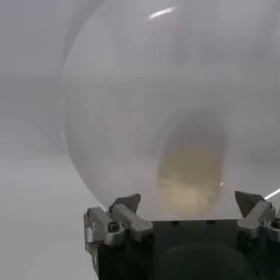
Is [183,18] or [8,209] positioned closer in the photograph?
[183,18]

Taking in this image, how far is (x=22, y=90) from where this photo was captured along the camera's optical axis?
32.6cm

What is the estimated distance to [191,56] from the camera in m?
0.303

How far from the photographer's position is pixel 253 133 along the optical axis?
307 millimetres

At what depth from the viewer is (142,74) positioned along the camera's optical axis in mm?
309

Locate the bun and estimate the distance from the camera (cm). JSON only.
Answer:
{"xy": [192, 171], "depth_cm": 31.4}

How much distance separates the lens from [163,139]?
0.317 metres

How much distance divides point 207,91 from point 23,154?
9.37 inches

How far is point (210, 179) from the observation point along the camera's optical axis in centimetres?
31.3

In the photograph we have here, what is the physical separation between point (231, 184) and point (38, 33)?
0.298 meters

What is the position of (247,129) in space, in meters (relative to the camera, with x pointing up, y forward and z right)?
(0.013, 0.307, 0.138)

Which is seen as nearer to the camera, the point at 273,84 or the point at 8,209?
the point at 273,84

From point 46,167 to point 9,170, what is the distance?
44 millimetres

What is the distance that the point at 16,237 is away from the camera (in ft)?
1.132

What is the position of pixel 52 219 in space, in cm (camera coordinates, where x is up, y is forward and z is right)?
(-10.0, 33.9, -10.9)

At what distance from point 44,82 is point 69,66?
0.044 m

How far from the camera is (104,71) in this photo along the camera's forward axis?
1.010 ft
